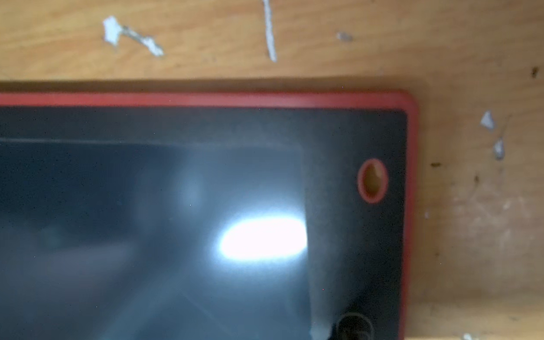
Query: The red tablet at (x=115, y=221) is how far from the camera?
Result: 10.0 cm, roughly.
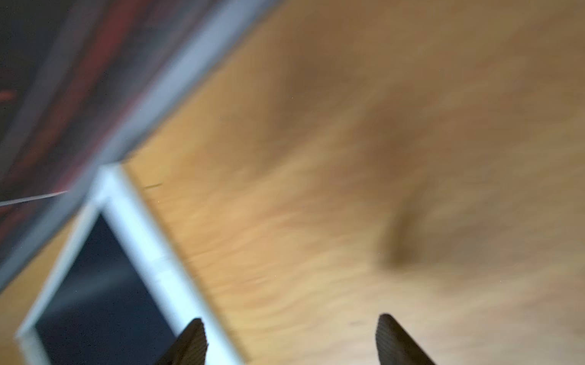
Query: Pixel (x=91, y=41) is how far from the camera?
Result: 14.2 cm, roughly.
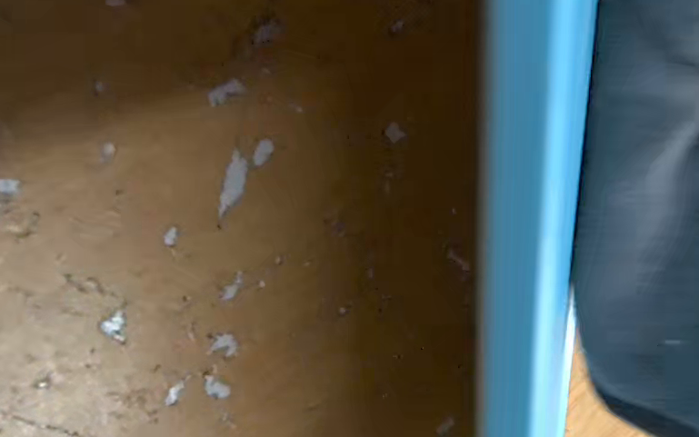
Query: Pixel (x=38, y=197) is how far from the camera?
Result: 14.4 cm, roughly.
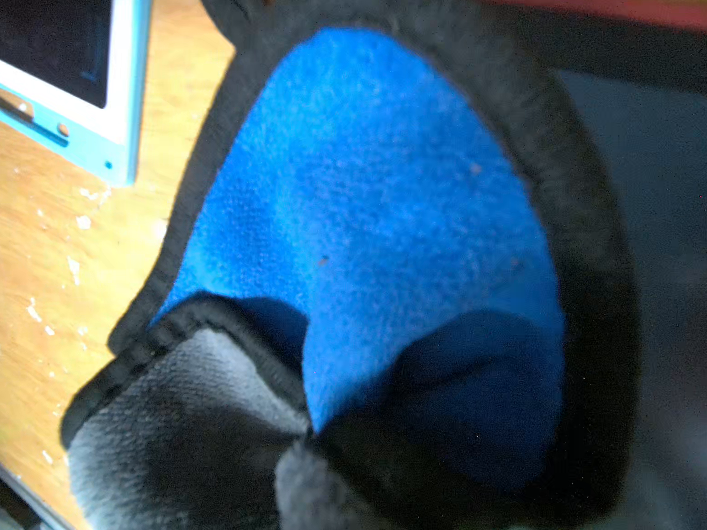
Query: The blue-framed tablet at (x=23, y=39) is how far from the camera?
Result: 10.8 cm, roughly.
